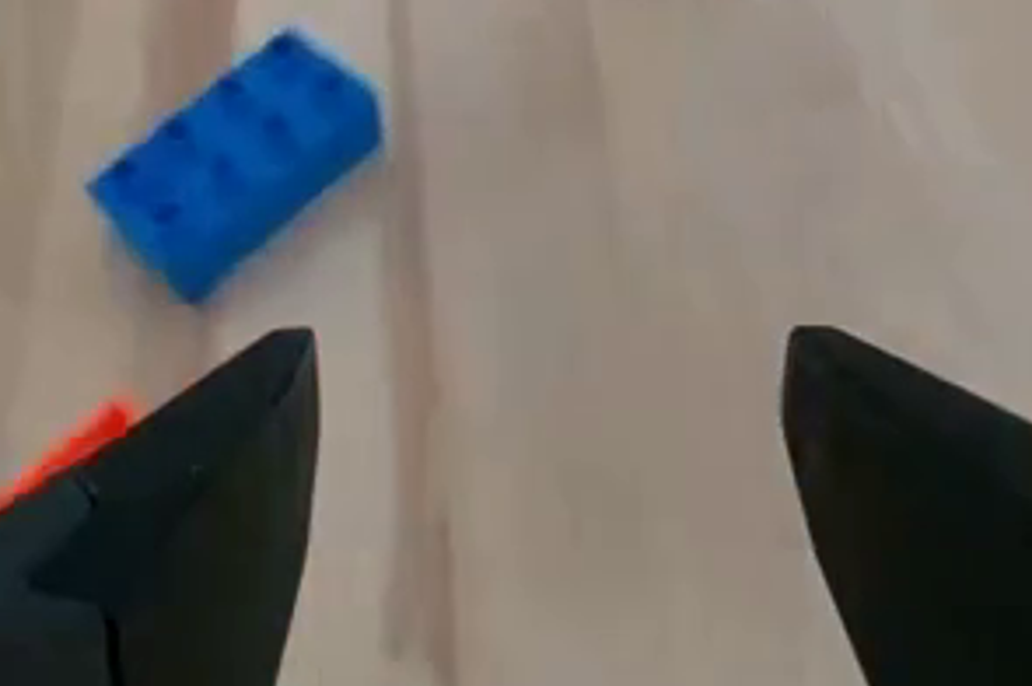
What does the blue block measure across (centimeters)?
That'd be about 3.5 cm.

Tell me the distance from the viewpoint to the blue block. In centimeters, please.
It's about 26.1 cm away.

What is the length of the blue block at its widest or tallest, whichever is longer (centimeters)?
Estimated 6.4 cm.

